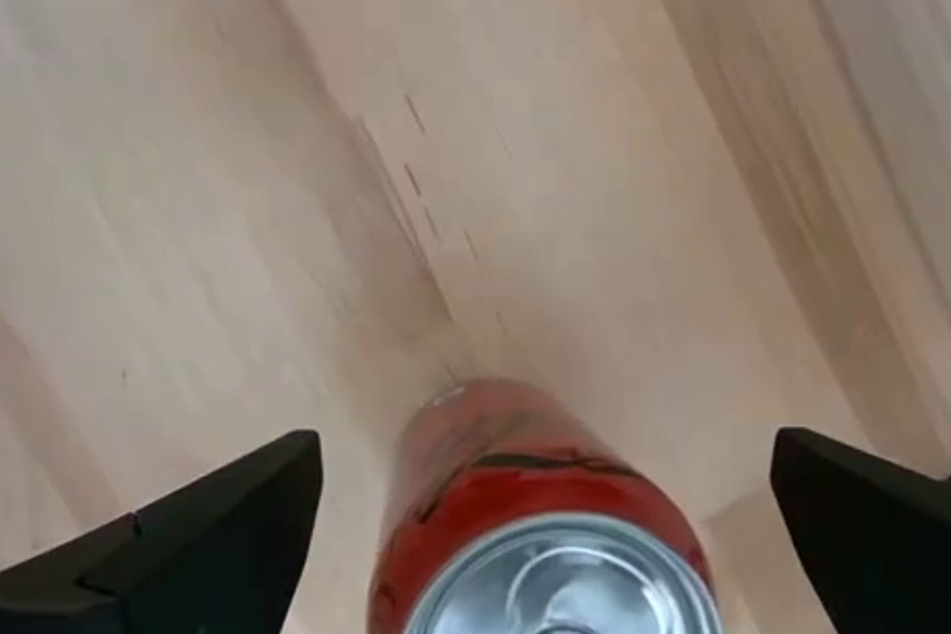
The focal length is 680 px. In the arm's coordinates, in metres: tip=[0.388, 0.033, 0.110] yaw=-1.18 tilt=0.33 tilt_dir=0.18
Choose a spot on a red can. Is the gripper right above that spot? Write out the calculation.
Red can: pixel (529, 581)
Where the gripper would land: (545, 434)
Offset right in the image ≈ -0.005 m
Offset up in the image ≈ -0.021 m
Image right, in the arm's axes = (cos(yaw), sin(yaw)) = (cos(-1.18), sin(-1.18)) = (0.381, -0.925)
Image up, in the arm's axes = (-sin(yaw), cos(yaw)) = (0.925, 0.381)
Move = offset right · image right + offset up · image up = -0.005 · (0.381, -0.925) + (-0.021) · (0.925, 0.381) = (-0.021, -0.003) m
New position = tip + move = (0.388, 0.033) + (-0.021, -0.003) = (0.367, 0.030) m
Length of the move = √((-0.021)² + (-0.003)²) = 0.021 m
Lined up (within 0.02 m)? 0.021 ≥ 0.02, so no
